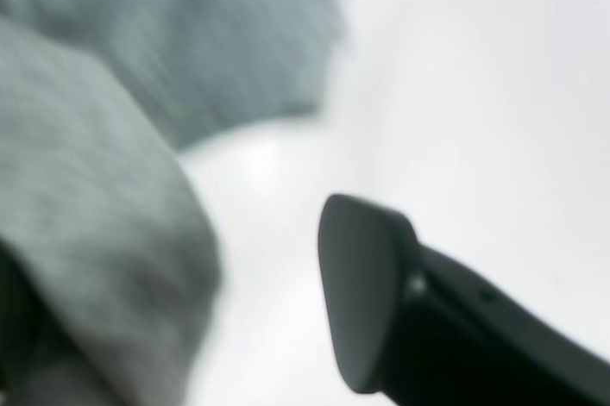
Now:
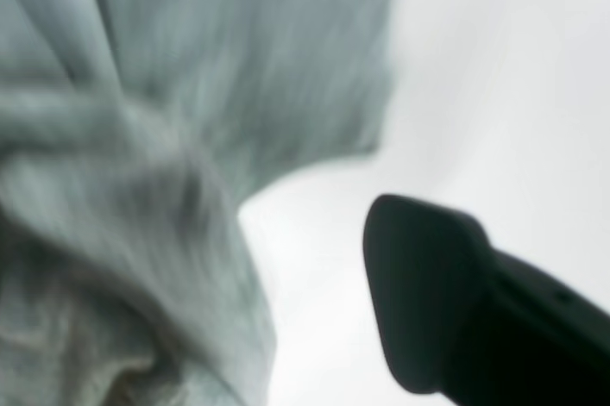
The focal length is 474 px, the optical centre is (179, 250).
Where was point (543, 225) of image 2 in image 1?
[605, 69]
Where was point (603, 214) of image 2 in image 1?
out of view
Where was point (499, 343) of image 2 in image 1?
on the gripper
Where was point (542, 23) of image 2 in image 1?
out of view
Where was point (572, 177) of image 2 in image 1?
out of view
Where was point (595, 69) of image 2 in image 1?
out of view
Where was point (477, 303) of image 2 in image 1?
on the gripper
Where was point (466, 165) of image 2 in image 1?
out of view
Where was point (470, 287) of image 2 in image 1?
on the gripper
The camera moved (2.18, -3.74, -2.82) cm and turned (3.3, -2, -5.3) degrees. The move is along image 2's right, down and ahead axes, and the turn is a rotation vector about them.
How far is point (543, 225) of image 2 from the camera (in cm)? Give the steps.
Match in image 1: (605, 69)
Lens distortion: too large to triangulate
Depth by eye ≈ 22.8 cm
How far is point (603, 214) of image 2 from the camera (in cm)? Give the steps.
Match in image 1: out of view, so can't triangulate
Depth by eye ≈ 23.5 cm
